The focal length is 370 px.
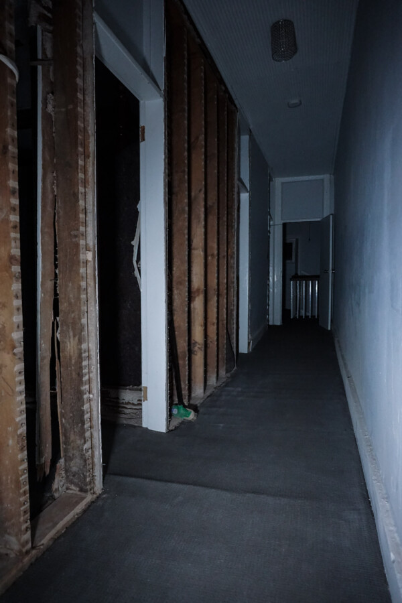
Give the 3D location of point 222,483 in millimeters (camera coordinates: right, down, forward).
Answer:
(91, 782, 1604)

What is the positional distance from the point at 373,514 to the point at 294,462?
460mm

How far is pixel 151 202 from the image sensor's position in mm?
2109

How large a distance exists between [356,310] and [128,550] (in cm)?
179

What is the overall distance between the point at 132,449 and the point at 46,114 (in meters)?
1.58

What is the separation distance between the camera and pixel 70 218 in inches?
54.9

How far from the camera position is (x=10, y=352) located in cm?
109

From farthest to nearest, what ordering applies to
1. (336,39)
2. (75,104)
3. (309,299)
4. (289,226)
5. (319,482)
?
(289,226) > (309,299) > (336,39) > (319,482) > (75,104)

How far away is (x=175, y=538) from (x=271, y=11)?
3.06 m

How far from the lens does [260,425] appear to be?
2268 millimetres

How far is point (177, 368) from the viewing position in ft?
8.31

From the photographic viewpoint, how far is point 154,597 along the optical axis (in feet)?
3.37

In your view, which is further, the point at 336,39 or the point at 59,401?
the point at 336,39

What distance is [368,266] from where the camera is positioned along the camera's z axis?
5.85 feet

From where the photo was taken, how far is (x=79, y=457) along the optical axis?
4.77 feet

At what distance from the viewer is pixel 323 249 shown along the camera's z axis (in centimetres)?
646

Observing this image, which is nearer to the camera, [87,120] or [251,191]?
[87,120]

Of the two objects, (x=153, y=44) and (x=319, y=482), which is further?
(x=153, y=44)

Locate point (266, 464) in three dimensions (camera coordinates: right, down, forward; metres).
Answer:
(0.31, 0.78, 1.77)

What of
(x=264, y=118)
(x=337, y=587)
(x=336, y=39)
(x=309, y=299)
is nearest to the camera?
(x=337, y=587)

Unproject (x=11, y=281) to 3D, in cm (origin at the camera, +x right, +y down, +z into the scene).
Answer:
(-55, -6, 109)

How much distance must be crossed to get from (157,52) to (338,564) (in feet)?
8.00

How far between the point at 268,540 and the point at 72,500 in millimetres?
740
